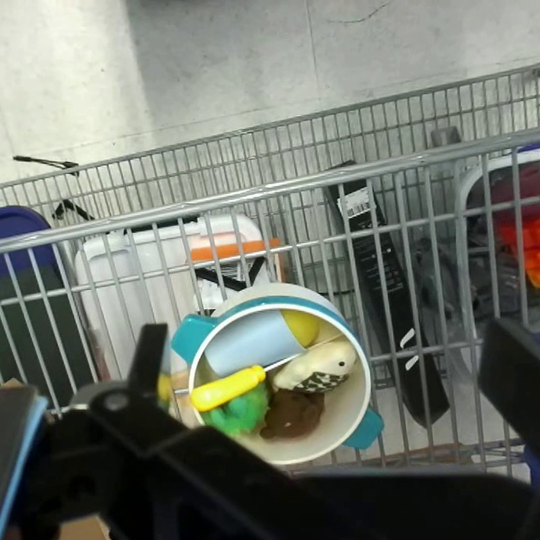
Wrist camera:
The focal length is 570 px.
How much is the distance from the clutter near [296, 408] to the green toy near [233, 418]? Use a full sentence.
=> The actual distance between the clutter near [296, 408] and the green toy near [233, 418] is close to 4.7 cm.
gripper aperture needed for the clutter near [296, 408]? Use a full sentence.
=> For the clutter near [296, 408], the width is 3.9 cm.
